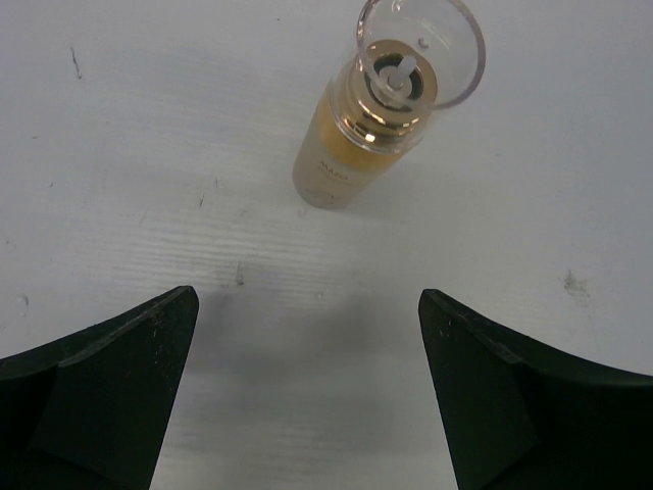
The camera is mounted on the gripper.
I'm trying to figure out if the amber bottle at (345, 153) or pixel (549, 146) is closer to the camera. Which?
The amber bottle at (345, 153).
I'd like to know the distance between the white counter at (122, 153) and the amber bottle at (345, 153).
Approximately 120 millimetres.
how far between pixel (309, 189) and pixel (483, 151)
Approximately 113 millimetres.
Check: pixel (287, 264) nearer than 90 millimetres to camera? (yes/no)
No.
What is the distance between the camera and the white counter at (122, 153)?
Approximately 192 millimetres.
Find the depth of pixel (50, 286).
Approximately 180 millimetres.
Report the depth value at pixel (483, 151).
Approximately 231 millimetres.
what depth is pixel (249, 197) at
Approximately 202 millimetres.
